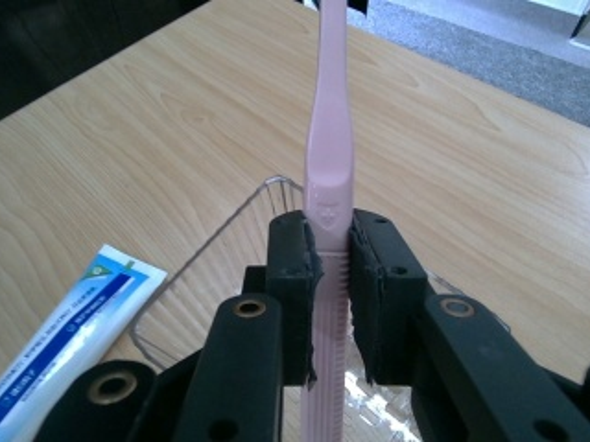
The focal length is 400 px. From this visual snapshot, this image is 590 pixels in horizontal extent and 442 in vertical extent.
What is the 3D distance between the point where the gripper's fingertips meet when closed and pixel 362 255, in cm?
2.7

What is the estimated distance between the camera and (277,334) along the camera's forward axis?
0.064m

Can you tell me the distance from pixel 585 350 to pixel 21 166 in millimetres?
457

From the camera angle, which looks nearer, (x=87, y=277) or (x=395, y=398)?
(x=395, y=398)

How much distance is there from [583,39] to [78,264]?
161.7 cm

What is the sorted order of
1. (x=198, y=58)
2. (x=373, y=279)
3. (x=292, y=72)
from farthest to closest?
(x=198, y=58)
(x=292, y=72)
(x=373, y=279)

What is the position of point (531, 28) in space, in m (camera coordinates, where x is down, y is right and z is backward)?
(-0.655, 0.804, -1.355)

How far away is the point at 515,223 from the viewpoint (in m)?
0.283

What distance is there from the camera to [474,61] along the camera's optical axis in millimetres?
1301

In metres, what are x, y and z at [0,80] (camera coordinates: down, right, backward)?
(-0.369, -0.770, -1.035)

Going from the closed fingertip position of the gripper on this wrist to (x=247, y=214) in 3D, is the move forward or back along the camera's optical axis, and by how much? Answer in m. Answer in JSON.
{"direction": "forward", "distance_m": 0.063}

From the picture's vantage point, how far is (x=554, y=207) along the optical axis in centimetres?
28.7

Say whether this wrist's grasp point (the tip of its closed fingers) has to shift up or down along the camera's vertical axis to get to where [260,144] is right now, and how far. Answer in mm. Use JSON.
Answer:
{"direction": "up", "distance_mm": 73}

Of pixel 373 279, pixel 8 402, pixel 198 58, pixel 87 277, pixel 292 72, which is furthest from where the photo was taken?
pixel 198 58

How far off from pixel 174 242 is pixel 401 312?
0.251 metres

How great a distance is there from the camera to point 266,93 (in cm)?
38.5

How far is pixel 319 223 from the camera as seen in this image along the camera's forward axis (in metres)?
0.094

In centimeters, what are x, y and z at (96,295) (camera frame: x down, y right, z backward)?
(4.9, -13.1, -26.3)

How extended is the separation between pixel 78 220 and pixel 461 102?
340 mm

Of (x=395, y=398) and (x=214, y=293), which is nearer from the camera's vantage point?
(x=214, y=293)

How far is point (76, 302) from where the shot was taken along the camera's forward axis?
25.7 centimetres

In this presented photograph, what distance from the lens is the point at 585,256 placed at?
0.264 metres

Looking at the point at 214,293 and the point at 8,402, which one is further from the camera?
the point at 8,402

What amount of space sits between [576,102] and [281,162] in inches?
47.31

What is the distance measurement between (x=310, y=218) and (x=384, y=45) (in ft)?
1.224

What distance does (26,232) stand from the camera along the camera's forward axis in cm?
32.0

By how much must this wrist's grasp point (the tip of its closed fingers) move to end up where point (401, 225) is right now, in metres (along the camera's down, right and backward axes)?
(-0.003, 0.069, -0.178)
